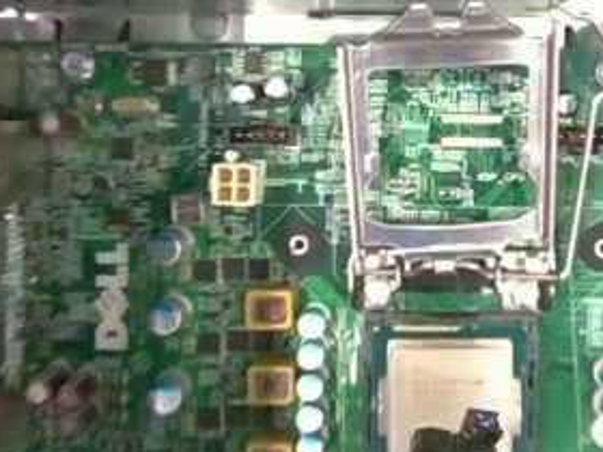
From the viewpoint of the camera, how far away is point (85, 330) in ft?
0.731

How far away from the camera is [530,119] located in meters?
0.186

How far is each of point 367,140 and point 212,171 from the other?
37mm

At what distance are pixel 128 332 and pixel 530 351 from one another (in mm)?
99

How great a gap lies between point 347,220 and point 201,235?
0.036 metres

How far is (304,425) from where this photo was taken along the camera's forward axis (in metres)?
0.209

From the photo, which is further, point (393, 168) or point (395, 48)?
point (393, 168)

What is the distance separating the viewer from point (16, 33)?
0.732 feet

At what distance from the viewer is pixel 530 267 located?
8.01 inches

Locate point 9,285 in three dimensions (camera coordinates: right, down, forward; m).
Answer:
(-0.072, 0.014, 0.224)

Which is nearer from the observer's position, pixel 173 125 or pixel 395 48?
pixel 395 48

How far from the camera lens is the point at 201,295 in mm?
218

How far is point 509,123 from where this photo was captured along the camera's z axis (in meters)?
0.205

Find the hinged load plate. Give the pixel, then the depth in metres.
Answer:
(356, 156), 0.195 metres

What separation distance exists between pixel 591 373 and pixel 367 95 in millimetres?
88

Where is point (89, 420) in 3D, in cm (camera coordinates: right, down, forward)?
(-5.1, 4.7, 22.1)

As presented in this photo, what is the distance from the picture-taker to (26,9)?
220mm
